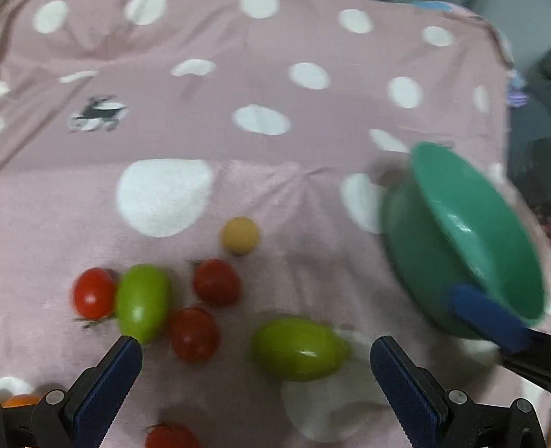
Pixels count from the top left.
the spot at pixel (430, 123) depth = 470 mm
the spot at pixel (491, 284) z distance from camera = 246 mm
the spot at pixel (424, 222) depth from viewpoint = 178 mm
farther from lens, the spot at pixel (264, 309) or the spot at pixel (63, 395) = the spot at pixel (264, 309)
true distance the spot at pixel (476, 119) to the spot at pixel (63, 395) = 691 mm
